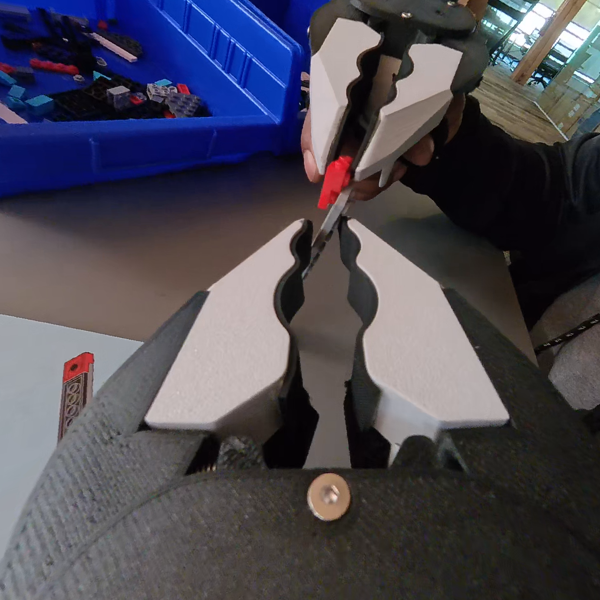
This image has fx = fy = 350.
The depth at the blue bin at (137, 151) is 216 millimeters.
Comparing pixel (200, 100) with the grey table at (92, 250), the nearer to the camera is the grey table at (92, 250).
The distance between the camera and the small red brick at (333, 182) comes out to 122 millimeters.
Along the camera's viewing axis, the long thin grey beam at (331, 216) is 130 millimeters out.
